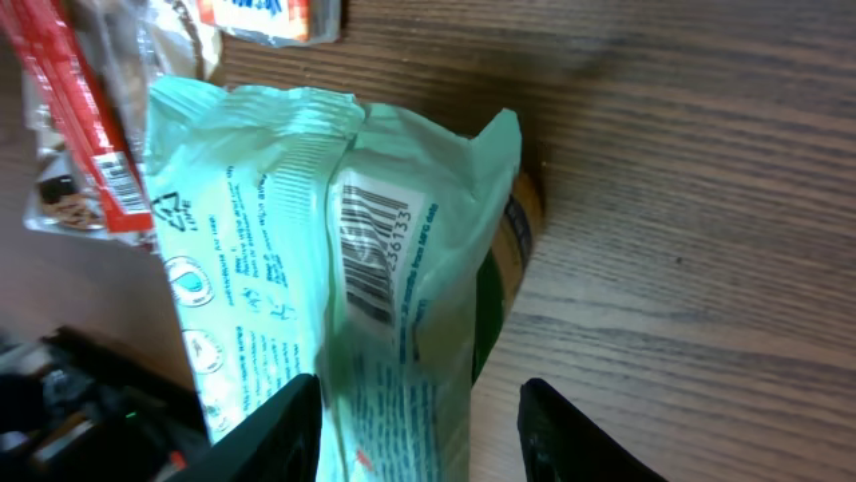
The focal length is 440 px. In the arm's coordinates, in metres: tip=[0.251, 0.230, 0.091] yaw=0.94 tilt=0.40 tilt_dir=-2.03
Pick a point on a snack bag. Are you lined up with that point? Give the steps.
Snack bag: pixel (328, 202)
Where the gripper would land: (423, 398)
Error right in the picture: about -0.015 m
Error up in the picture: about 0.046 m
Picture right, in the arm's axes = (cos(yaw), sin(yaw)) = (cos(0.94), sin(0.94)) = (0.590, 0.808)
Picture up, in the arm's axes = (-sin(yaw), cos(yaw)) = (-0.808, 0.590)
Move = error right * picture right + error up * picture up = -0.015 * (0.590, 0.808) + 0.046 * (-0.808, 0.590) = (-0.046, 0.015) m
Goal = tip + move = (0.251, 0.230) + (-0.046, 0.015) = (0.205, 0.245) m
Distance to move = sqrt((-0.046)^2 + 0.015^2) = 0.048 m
Lined up (within 0.02 m)? 0.048 >= 0.02, so no
